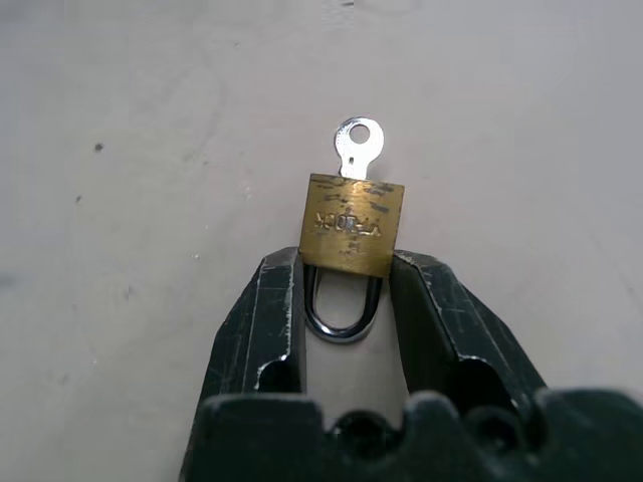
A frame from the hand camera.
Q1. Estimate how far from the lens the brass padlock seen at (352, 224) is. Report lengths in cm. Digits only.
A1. 10

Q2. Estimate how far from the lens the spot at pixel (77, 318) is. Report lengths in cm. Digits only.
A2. 10

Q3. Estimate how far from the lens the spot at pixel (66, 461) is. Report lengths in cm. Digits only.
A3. 9

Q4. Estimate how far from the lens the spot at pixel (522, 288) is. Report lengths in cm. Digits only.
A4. 11

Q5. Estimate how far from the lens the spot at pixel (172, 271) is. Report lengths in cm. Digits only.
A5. 11

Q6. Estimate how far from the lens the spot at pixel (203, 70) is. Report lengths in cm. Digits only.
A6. 13

